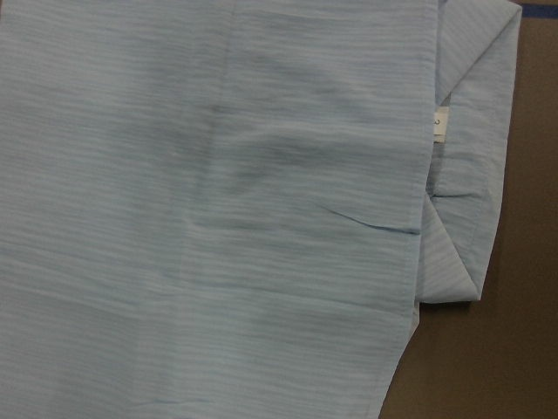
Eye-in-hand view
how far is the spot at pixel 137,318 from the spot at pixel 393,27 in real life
My estimate is 27.4 centimeters.
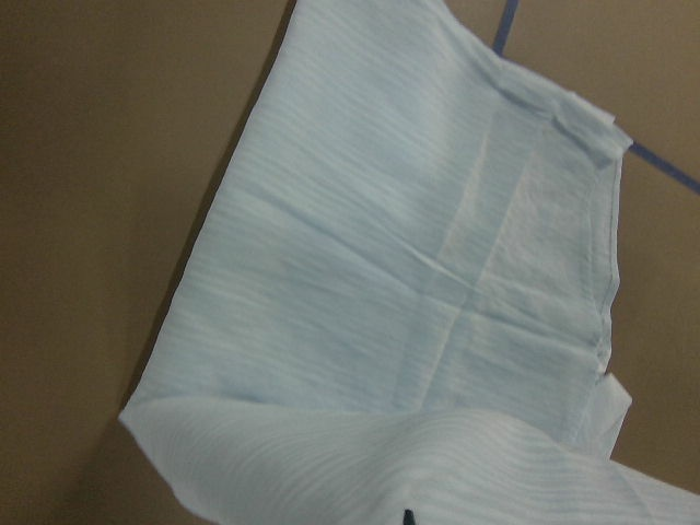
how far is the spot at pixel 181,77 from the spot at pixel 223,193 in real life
My estimate is 7.2 centimeters.
